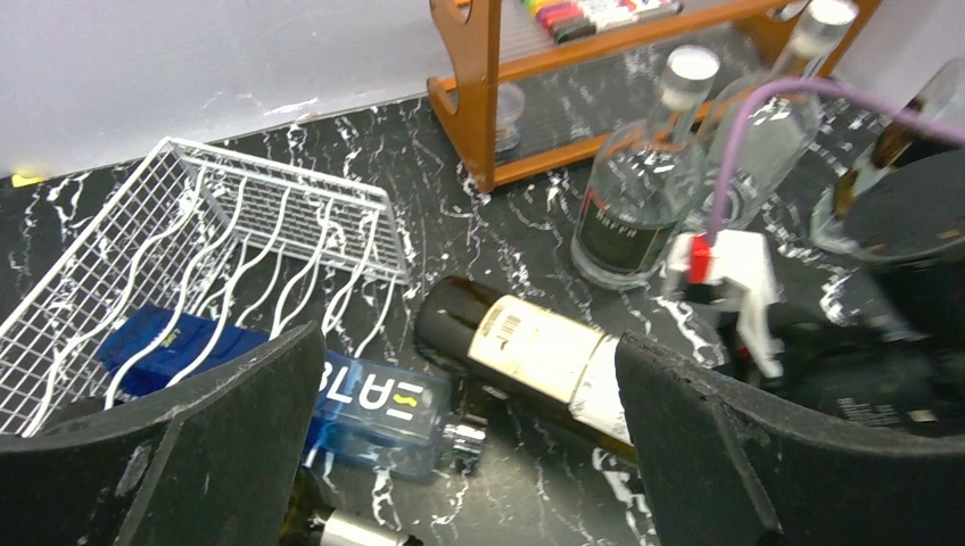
OK, so which way does the labelled bottle at pixel (648, 164) need to be slid to line up with the gripper, left or right in this view?
Left
For horizontal alignment with the stationary gripper, must the wine bottle at pixel (497, 340) be moved to the left?
Yes
If the wine bottle at pixel (497, 340) were slid to the labelled bottle at pixel (648, 164), which way would it move in the image, down or up?
Up
